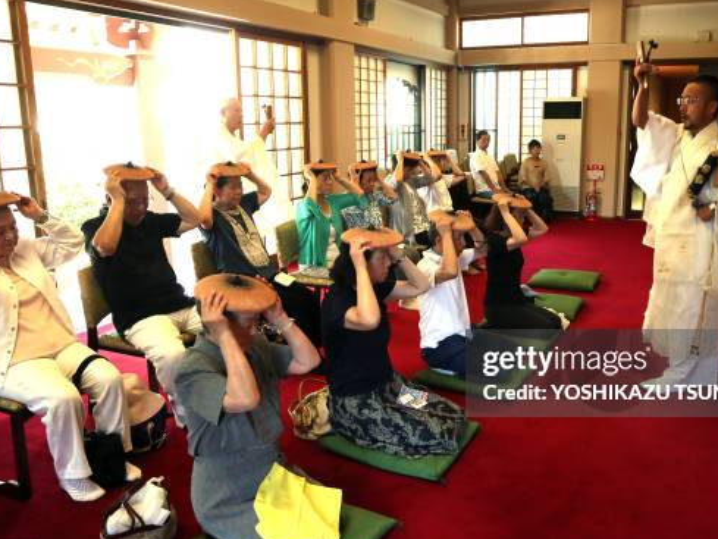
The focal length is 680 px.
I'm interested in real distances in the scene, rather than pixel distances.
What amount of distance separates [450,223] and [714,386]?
1.63 meters

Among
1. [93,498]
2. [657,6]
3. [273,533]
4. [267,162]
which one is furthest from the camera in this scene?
[657,6]

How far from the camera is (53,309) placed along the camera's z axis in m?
2.93

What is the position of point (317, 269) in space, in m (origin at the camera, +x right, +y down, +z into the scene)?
(-0.27, 0.00, 4.43)

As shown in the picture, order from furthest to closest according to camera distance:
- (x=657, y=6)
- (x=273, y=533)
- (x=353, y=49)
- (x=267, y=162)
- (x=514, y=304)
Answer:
(x=657, y=6) > (x=353, y=49) > (x=267, y=162) > (x=514, y=304) > (x=273, y=533)

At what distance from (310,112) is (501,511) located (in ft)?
16.8

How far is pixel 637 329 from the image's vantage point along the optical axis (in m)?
4.51

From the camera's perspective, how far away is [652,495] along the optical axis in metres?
2.60

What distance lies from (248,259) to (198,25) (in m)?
2.46

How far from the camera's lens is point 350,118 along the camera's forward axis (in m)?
7.21

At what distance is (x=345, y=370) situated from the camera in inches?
111

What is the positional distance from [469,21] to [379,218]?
6.07 metres

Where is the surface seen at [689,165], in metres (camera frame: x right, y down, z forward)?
(1.60, -0.50, 3.23)

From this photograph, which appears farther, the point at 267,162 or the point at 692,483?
the point at 267,162

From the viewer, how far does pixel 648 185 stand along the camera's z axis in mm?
3426

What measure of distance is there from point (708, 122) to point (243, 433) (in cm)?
264

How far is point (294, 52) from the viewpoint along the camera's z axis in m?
6.56

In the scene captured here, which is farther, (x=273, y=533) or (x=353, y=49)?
(x=353, y=49)

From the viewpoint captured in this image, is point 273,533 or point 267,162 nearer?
point 273,533

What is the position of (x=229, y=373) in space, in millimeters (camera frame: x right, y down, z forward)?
(-367, 297, 1946)

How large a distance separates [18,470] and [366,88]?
624 cm

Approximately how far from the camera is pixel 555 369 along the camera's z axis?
12.6 ft

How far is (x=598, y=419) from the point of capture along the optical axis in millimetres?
3283
